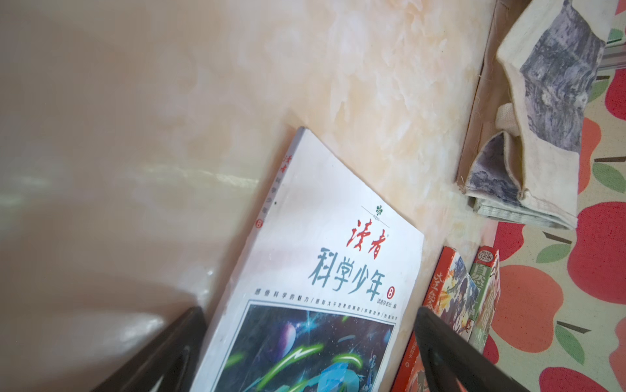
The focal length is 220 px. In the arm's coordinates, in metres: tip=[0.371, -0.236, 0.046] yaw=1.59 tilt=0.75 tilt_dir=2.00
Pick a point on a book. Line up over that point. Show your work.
Book: at (305, 325)
Going straight down, the gripper lands at: (272, 283)
Offset right in the image: about 0.021 m
Offset up in the image: about -0.036 m
Image right, in the arm's axes = (cos(yaw), sin(yaw)) = (cos(1.59), sin(1.59)) = (-0.019, 1.000)
Image up, in the arm's axes = (-sin(yaw), cos(yaw)) = (-1.000, -0.019)
Move = offset right * image right + offset up * image up = 0.021 * (-0.019, 1.000) + (-0.036) * (-1.000, -0.019) = (0.036, 0.022) m
Target = tip + move = (0.371, -0.236) + (0.036, 0.022) = (0.407, -0.214) m
Length of the move = sqrt(0.036^2 + 0.022^2) = 0.042 m
Already lined up (within 0.02 m)? 0.042 >= 0.02, so no
